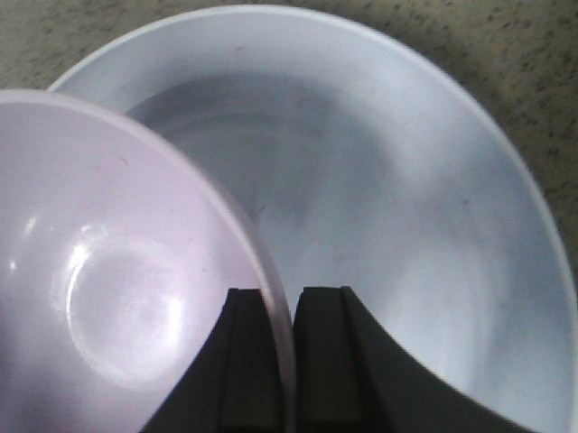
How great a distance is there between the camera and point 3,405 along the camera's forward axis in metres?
0.148

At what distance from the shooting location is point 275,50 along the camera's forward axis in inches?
6.57

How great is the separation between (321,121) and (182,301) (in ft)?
0.273

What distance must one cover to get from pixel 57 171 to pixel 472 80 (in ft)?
0.490

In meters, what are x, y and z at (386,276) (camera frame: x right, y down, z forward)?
(0.036, 0.027, 0.164)

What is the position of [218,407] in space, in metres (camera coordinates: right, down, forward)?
(-0.011, 0.032, 0.071)

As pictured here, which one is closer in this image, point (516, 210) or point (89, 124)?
point (89, 124)

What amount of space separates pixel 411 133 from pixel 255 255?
8.8 centimetres

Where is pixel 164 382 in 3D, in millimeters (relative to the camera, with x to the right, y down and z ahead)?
(-42, 61, 152)

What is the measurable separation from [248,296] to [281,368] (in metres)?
0.024

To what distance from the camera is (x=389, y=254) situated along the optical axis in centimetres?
16.4

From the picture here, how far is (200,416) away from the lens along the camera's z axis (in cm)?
6.9

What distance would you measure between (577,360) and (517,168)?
0.192 ft

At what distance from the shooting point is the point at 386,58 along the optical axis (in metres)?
0.154

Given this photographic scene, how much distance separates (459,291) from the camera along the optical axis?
6.15 inches

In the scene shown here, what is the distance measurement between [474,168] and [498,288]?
0.134ft

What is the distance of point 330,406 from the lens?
0.076 m

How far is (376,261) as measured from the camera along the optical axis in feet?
0.542

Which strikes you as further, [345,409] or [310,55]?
[310,55]

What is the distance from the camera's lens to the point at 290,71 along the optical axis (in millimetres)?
168

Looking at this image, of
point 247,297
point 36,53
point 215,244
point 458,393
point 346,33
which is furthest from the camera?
point 36,53

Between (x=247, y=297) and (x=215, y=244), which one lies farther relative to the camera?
(x=215, y=244)

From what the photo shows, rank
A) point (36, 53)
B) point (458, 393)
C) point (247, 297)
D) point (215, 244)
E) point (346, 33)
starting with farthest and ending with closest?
point (36, 53) > point (346, 33) > point (215, 244) > point (247, 297) > point (458, 393)
